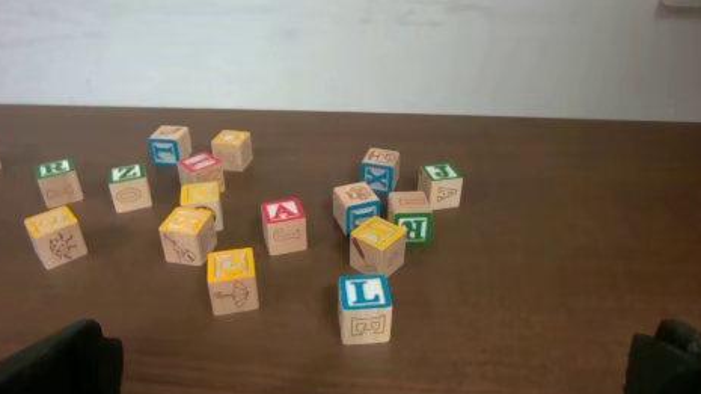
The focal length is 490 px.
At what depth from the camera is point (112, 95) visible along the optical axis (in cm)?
62.4

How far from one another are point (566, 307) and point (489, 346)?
0.231 feet

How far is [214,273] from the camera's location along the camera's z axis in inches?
12.54

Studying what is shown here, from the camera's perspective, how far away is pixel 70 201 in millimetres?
436

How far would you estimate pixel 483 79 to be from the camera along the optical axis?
60.0cm

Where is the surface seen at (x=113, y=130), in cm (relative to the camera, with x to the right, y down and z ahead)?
(-27.9, -7.9, 57.0)

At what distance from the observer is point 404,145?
1.800 ft

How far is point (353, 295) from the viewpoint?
303mm

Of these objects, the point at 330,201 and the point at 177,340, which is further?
the point at 330,201

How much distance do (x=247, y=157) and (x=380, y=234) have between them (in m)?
0.205

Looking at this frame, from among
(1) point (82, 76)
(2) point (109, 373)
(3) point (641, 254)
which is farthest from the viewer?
(1) point (82, 76)

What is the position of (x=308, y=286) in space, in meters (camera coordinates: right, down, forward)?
(-0.030, 0.063, 0.355)

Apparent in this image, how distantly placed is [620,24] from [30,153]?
0.678 m

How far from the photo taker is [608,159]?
1.738 feet

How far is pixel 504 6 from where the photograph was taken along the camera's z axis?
55.1 cm

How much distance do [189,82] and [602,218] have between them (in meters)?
0.491

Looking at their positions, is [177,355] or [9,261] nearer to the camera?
[177,355]

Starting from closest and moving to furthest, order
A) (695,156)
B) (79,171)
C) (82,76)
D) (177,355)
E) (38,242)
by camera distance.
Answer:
(177,355)
(38,242)
(79,171)
(695,156)
(82,76)

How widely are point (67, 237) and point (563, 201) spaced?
0.421m

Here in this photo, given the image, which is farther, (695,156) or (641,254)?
(695,156)

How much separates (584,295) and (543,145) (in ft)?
0.810

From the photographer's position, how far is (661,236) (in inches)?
16.29

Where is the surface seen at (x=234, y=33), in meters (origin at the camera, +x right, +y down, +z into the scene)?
(-0.139, -0.195, 0.575)
